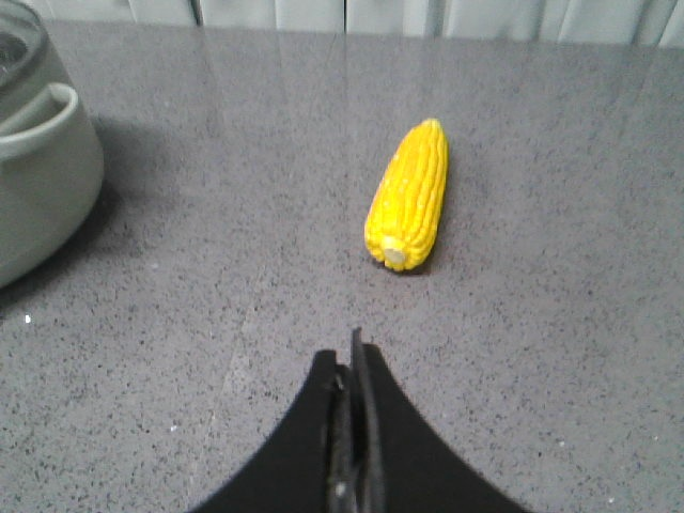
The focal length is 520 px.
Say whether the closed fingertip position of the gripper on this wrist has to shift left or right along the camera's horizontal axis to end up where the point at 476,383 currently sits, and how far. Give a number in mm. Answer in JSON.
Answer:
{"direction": "right", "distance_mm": 82}

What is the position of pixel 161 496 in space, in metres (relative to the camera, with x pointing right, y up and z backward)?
(-0.094, -0.134, -0.282)

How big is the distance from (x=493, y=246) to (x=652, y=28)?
42.8 centimetres

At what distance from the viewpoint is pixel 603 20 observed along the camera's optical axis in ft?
2.085

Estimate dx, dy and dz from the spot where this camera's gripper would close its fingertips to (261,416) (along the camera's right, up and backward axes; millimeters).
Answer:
(-49, -70, -196)

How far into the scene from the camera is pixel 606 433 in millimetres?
304

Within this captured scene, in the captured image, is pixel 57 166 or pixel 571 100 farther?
pixel 571 100

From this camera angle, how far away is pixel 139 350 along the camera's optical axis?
346 mm

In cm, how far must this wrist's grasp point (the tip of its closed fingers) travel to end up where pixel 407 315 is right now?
25.2

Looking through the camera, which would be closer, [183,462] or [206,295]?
[183,462]

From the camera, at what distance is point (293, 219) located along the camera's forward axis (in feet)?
1.426

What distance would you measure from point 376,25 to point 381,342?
1.563ft

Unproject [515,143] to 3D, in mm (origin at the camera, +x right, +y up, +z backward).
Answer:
(170, 96, -506)

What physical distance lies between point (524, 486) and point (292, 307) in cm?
17.9

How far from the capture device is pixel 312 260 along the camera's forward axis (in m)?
0.401

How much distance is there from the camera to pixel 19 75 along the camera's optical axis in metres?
0.324

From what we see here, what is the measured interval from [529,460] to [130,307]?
27.3 cm

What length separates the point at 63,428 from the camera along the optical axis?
309mm

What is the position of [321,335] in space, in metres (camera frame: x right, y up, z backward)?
(-0.012, -0.061, -0.353)

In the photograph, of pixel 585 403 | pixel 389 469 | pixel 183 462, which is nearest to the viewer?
pixel 389 469

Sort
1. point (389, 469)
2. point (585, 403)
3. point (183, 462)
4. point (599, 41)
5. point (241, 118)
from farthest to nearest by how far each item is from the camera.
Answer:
point (599, 41), point (241, 118), point (585, 403), point (183, 462), point (389, 469)

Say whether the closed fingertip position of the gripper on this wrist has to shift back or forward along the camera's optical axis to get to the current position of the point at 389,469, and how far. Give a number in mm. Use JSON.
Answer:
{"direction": "back", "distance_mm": 47}

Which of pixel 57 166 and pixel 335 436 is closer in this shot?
pixel 335 436

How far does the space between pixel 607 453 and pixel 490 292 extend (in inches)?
4.85

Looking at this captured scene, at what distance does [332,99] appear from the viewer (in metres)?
0.568

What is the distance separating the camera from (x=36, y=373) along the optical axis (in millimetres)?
335

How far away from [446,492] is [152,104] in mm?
571
